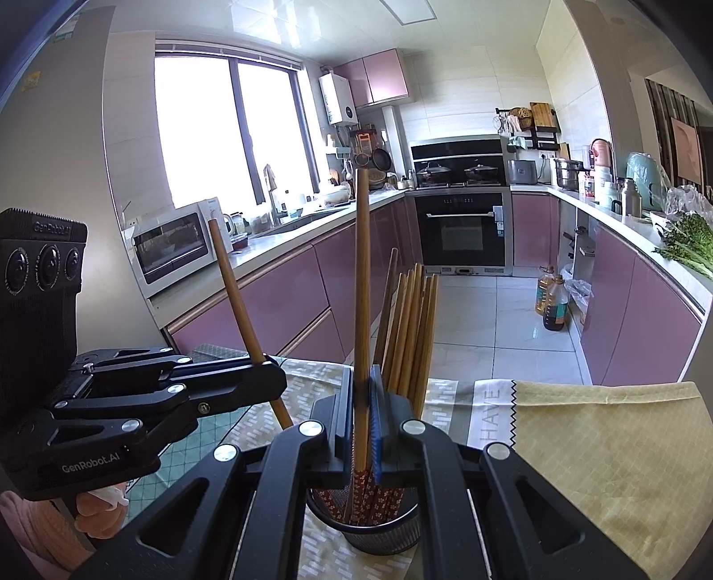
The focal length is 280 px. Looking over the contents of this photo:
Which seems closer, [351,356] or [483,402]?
[483,402]

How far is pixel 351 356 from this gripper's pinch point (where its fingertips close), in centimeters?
134.0

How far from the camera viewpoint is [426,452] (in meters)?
0.066

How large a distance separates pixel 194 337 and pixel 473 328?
151.4cm

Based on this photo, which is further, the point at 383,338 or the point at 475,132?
the point at 475,132

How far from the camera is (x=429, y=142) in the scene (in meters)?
2.186

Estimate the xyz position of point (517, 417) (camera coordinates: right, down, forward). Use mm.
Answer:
(174, 118, 245)

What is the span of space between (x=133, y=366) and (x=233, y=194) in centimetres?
170.5

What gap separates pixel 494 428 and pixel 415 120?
9.293 ft

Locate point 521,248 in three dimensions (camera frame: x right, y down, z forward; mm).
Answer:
(1344, -500, 1933)

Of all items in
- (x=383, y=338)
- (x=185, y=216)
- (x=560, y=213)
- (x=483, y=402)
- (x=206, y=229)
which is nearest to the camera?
(x=383, y=338)

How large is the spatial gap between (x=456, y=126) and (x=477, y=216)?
1003 millimetres

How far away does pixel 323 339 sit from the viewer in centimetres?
123.4

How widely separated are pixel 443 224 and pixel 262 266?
172.0 centimetres

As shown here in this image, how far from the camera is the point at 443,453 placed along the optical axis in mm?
65

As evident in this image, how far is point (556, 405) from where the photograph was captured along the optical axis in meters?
0.233

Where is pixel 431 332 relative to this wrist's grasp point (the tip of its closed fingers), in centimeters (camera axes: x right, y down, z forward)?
(4.6, -2.1, 4.2)

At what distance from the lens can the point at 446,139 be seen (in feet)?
6.876

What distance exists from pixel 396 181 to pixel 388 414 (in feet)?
8.850

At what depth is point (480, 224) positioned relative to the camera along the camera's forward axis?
199.7 centimetres

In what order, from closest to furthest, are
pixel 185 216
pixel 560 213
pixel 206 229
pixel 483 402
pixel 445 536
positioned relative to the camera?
pixel 445 536, pixel 483 402, pixel 185 216, pixel 206 229, pixel 560 213

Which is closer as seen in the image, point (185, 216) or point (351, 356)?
point (185, 216)

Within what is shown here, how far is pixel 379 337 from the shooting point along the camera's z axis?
184 mm

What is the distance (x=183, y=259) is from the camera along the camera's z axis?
80.3cm

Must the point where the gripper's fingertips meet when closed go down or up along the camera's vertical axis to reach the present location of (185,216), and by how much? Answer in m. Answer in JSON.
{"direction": "up", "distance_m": 0.359}

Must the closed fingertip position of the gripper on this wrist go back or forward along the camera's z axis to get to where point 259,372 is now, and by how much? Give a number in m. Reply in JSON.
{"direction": "back", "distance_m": 0.020}

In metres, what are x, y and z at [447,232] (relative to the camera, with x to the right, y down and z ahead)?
(0.752, -0.648, 2.166)
